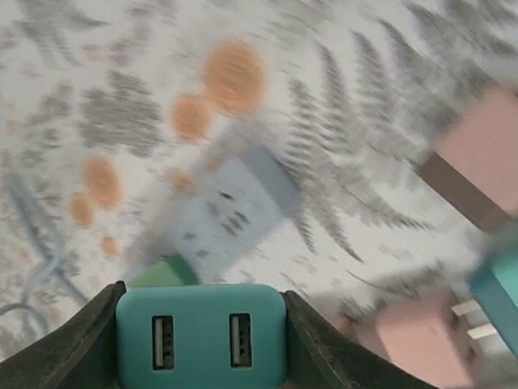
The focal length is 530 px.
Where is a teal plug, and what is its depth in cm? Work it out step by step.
Position in the image: (203, 339)
Endpoints: (118, 343), (284, 338)
Span in pixels = √((284 − 118)² + (343 − 338)²) = 166 px
Physical span ≈ 3.8 cm
Distance from the camera = focal length × physical span / span in pixels = 530 × 3.8 / 166 = 12.1 cm
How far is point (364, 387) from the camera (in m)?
0.08
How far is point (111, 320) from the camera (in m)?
0.12
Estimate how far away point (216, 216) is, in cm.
29.3
